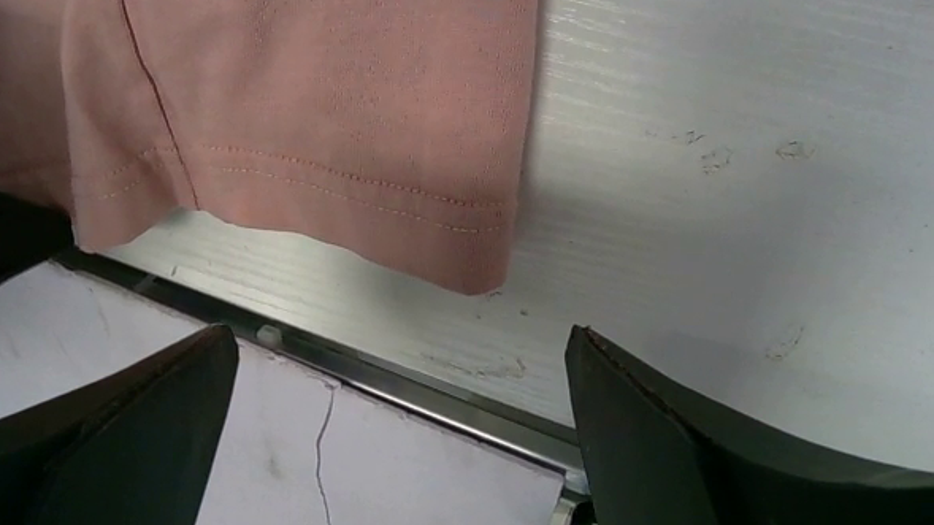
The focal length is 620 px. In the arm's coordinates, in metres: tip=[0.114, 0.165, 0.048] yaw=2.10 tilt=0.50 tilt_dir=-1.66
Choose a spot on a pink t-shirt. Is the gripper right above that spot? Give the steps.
Pink t-shirt: pixel (316, 40)
Spot straight below the gripper: (452, 270)
Offset right in the image ≈ -0.041 m
Offset up in the image ≈ 0.056 m
Image right, in the arm's axes = (cos(yaw), sin(yaw)) = (cos(2.10), sin(2.10)) = (-0.505, 0.863)
Image up, in the arm's axes = (-sin(yaw), cos(yaw)) = (-0.863, -0.505)
Move = offset right * image right + offset up * image up = -0.041 * (-0.505, 0.863) + 0.056 * (-0.863, -0.505) = (-0.028, -0.064) m
Goal = tip + move = (0.114, 0.165) + (-0.028, -0.064) = (0.086, 0.101) m
Distance to move = sqrt((-0.028)^2 + (-0.064)^2) = 0.070 m
Lined up (within 0.02 m)? 0.070 >= 0.02, so no
